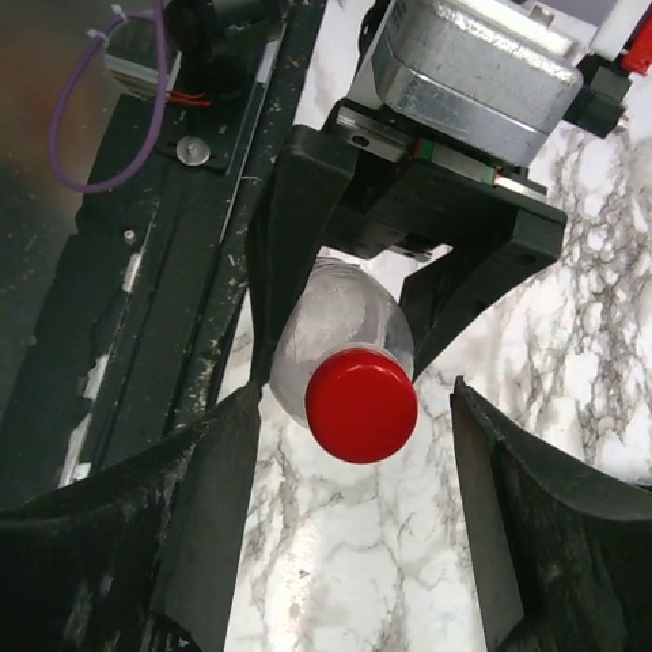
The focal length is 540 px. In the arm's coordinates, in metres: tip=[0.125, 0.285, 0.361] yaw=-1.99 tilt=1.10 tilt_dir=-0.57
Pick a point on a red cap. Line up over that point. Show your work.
Red cap: pixel (360, 401)
Where the gripper would land: (355, 399)
Offset right in the image ≈ 0.000 m
Offset up in the image ≈ -0.001 m
Image right, in the arm's axes = (cos(yaw), sin(yaw)) = (cos(-1.99), sin(-1.99)) = (-0.407, -0.913)
Image up, in the arm's axes = (-sin(yaw), cos(yaw)) = (0.913, -0.407)
Move = offset right × image right + offset up × image up = 0.000 × (-0.407, -0.913) + (-0.001) × (0.913, -0.407) = (-0.001, 0.000) m
Target = tip + move = (0.125, 0.285) + (-0.001, 0.000) = (0.124, 0.285) m
Length of the move = √((-0.001)² + 0.000²) = 0.001 m
Lined up before moving (within 0.02 m)? 0.001 < 0.02, so yes
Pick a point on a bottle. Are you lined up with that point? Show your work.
Bottle: pixel (341, 370)
Where the gripper would land: (355, 399)
Offset right in the image ≈ -0.005 m
Offset up in the image ≈ 0.007 m
Image right, in the arm's axes = (cos(yaw), sin(yaw)) = (cos(-1.99), sin(-1.99)) = (-0.407, -0.913)
Image up, in the arm's axes = (-sin(yaw), cos(yaw)) = (0.913, -0.407)
Move = offset right × image right + offset up × image up = -0.005 × (-0.407, -0.913) + 0.007 × (0.913, -0.407) = (0.008, 0.002) m
Target = tip + move = (0.125, 0.285) + (0.008, 0.002) = (0.133, 0.287) m
Length of the move = √(0.008² + 0.002²) = 0.008 m
Lined up (within 0.02 m)? 0.008 < 0.02, so yes
